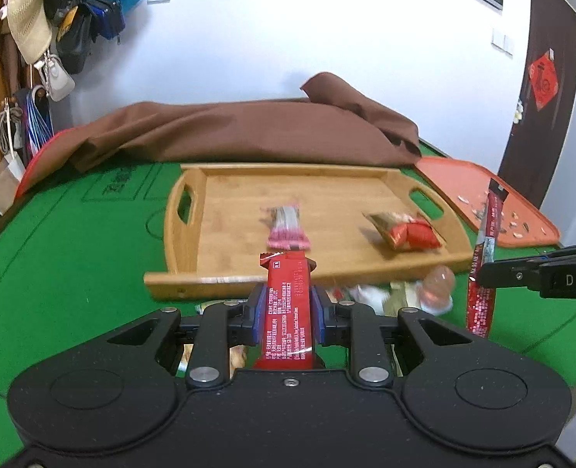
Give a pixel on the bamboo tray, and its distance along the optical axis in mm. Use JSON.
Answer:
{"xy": [200, 255], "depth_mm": 283}

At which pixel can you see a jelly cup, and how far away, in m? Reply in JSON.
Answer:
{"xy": [440, 286], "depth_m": 0.247}

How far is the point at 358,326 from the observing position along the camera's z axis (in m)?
0.09

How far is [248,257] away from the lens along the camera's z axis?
0.29 meters

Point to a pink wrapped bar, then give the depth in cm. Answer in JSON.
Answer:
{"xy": [287, 228], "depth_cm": 30.1}

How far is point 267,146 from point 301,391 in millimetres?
496

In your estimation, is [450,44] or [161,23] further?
[450,44]

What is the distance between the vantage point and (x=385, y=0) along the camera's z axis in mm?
771

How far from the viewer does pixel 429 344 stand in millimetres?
70

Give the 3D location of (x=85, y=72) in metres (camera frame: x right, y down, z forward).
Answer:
(-0.774, -0.601, 0.762)

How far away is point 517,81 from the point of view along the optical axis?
974 millimetres

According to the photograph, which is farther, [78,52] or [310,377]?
[78,52]

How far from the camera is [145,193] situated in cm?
40.0

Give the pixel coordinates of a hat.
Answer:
(29, 27)

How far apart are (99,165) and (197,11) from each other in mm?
680

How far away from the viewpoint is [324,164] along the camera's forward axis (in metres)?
0.55

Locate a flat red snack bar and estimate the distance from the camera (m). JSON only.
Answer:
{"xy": [289, 294], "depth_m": 0.146}

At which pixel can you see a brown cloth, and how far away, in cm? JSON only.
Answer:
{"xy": [235, 132], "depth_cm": 50.2}

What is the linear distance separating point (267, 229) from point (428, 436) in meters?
0.30

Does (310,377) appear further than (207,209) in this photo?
No

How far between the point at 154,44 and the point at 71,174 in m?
0.65

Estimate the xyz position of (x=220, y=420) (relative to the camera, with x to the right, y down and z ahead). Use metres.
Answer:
(-0.013, 0.037, 0.047)

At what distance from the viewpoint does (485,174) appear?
0.62m
